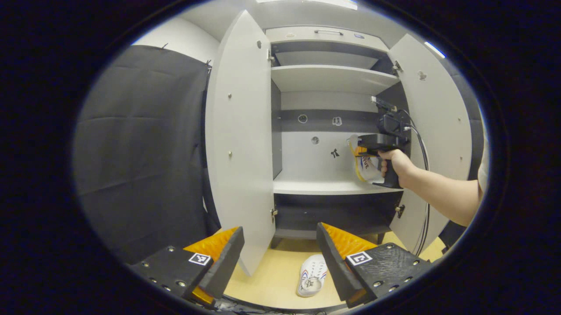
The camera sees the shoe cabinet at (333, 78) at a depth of 42 cm.
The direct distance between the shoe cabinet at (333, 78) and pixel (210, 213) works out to 118 cm.
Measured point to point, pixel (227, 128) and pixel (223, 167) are 7 cm apart.
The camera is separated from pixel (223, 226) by 18 cm.
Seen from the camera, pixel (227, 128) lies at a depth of 20 cm.
